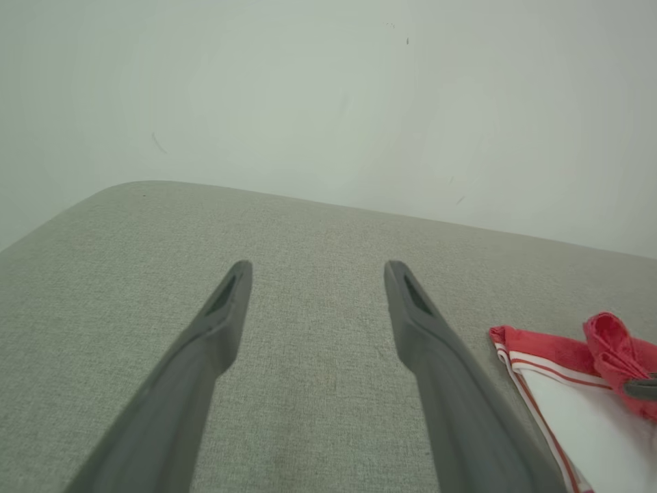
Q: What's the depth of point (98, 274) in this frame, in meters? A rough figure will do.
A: It's 0.28m away.
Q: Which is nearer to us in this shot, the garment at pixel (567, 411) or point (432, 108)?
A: It's the garment at pixel (567, 411).
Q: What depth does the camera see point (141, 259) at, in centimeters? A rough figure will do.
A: Depth: 30cm.
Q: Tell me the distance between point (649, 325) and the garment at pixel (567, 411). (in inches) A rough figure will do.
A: Close to 8in.
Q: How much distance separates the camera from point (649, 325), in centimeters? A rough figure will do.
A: 35cm from the camera.
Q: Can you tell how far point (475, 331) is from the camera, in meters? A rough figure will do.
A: 0.29m or so.
